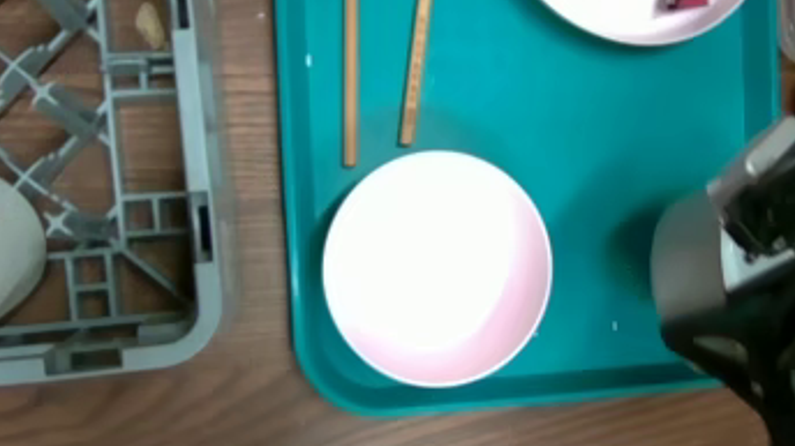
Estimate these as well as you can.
Is the pink bowl near (437, 259) more than 20 cm wide, edge to edge?
no
Estimate the camera's range to the pink bowl near (437, 259). (Unit: cm)
roughly 41.2 cm
